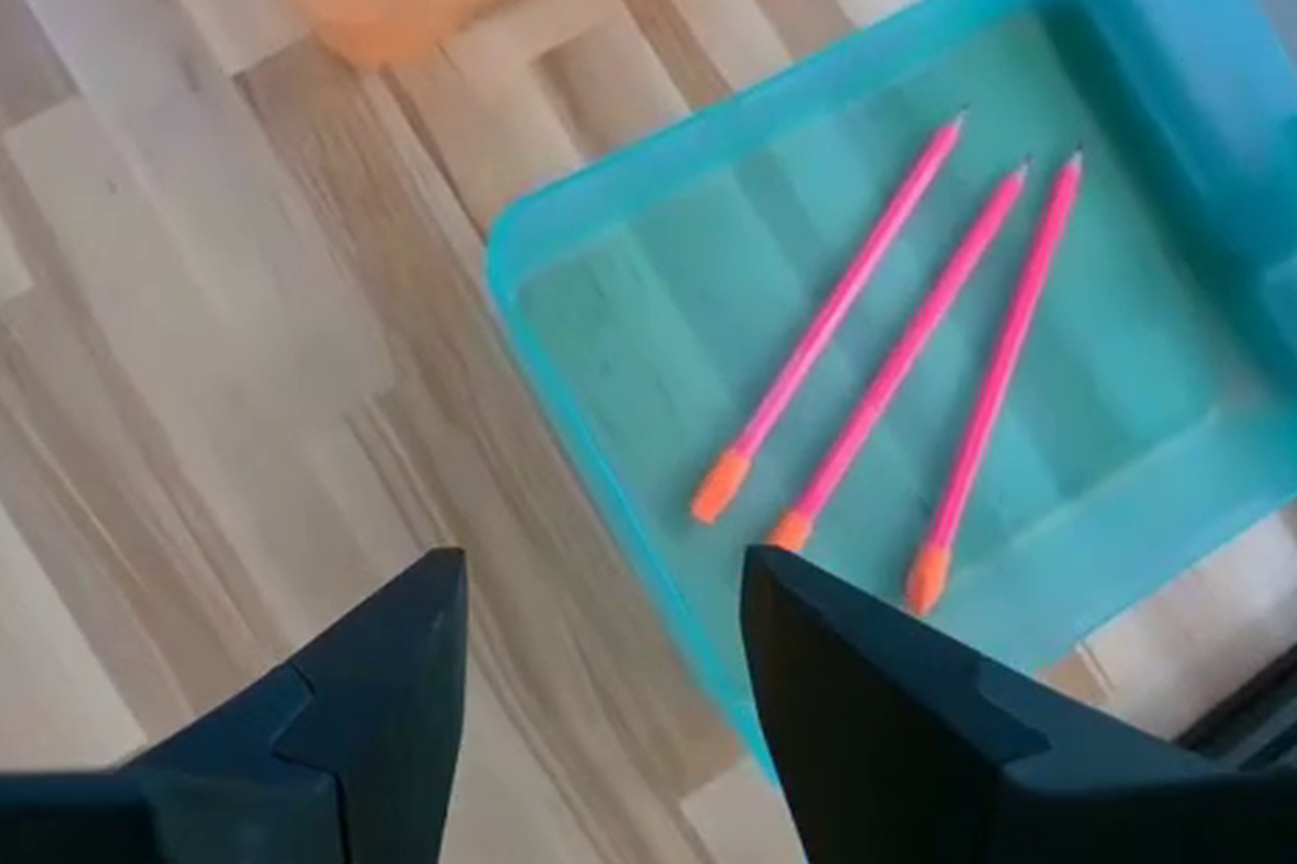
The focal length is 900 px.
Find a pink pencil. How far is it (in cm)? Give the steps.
Position in the image: (720, 484)
Edges: (698, 518), (963, 121)
Span in the image = √((963 − 698)² + (518 − 121)²) = 477 px
Real span ≈ 17.9 cm
Distance from the camera = focal length × real span / span in the image = 900 × 17.9 / 477 = 33.8 cm
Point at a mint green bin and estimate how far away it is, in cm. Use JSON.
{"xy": [1201, 398], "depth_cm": 34.0}
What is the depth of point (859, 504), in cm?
32.0
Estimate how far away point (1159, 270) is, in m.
0.341
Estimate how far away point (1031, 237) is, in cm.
33.4
